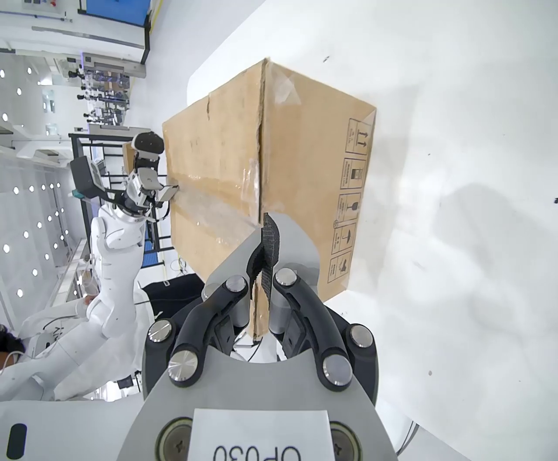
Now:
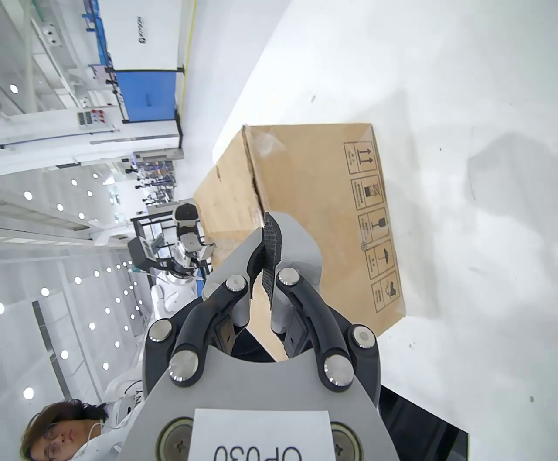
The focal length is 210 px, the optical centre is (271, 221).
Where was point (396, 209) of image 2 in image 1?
[369, 198]
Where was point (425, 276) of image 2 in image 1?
[374, 260]
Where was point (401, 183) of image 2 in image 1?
[382, 175]
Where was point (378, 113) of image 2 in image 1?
[386, 99]
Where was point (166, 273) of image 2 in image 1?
[113, 206]
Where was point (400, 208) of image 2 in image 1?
[373, 198]
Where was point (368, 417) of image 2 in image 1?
on the gripper
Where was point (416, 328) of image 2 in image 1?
[353, 301]
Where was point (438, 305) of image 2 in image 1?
[377, 286]
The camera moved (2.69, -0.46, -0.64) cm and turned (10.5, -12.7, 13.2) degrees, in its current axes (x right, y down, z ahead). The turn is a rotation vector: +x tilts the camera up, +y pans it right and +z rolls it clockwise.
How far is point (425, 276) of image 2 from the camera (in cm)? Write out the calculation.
Same point in image 1: (374, 260)
Lens distortion: too large to triangulate
Estimated depth: about 22.4 cm
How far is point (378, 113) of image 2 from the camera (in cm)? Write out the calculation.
Same point in image 1: (386, 99)
Lens distortion: too large to triangulate
Estimated depth: about 22.9 cm
